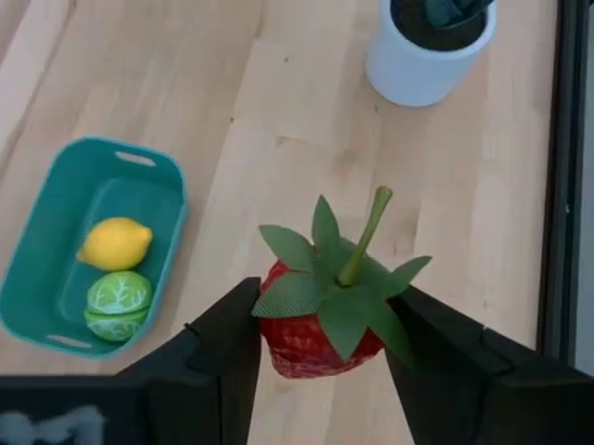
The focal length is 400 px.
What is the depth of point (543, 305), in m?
0.336
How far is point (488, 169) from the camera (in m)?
0.370
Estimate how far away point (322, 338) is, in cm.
8.5
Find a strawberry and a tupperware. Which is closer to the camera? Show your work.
Strawberry: at (319, 334), depth ≈ 8.5 cm
Tupperware: at (38, 266), depth ≈ 30.6 cm
Comparison: 8.5 < 30.6
Answer: strawberry
